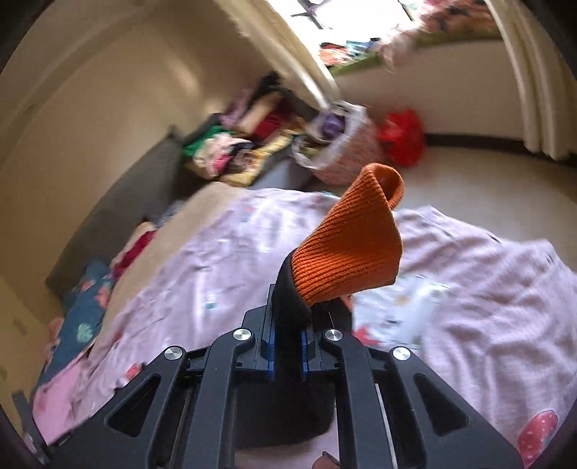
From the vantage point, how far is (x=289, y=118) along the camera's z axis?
1528 mm

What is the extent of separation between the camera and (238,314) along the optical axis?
0.978 ft

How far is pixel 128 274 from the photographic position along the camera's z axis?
3.867ft

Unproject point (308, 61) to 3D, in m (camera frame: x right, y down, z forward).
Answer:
(0.148, -1.214, 1.172)

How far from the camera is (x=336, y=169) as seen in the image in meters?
1.233

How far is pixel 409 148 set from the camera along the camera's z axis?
1.062 m

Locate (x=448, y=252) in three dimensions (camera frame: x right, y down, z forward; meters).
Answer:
(0.167, 0.016, 0.184)

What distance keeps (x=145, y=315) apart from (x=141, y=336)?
8.5cm

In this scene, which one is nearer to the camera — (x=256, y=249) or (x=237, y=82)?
(x=256, y=249)

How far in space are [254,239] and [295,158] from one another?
1083 millimetres

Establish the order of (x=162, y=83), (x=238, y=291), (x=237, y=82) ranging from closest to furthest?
(x=238, y=291) → (x=162, y=83) → (x=237, y=82)

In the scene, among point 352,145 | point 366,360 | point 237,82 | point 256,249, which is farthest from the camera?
point 237,82

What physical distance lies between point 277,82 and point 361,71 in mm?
738

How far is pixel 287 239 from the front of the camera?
363 millimetres

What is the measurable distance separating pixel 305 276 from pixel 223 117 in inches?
68.21

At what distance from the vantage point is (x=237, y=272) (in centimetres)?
39.1

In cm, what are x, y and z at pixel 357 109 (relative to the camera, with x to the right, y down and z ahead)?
(41.1, -74.3, 109.4)

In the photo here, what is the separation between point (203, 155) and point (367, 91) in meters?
1.217

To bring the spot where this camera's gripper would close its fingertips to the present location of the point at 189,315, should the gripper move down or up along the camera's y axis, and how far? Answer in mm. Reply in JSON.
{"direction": "down", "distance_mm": 114}

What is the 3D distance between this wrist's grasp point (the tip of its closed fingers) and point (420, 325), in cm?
12.6

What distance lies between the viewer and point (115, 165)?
1.612m

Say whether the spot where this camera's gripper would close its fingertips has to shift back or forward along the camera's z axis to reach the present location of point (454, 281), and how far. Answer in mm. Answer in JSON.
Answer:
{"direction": "forward", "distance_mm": 32}

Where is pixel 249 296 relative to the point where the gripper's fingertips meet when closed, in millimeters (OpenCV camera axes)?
(-56, 51, 185)

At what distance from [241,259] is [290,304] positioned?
0.340 metres

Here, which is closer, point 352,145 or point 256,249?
point 256,249

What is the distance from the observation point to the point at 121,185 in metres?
1.574

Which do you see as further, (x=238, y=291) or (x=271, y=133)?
(x=271, y=133)
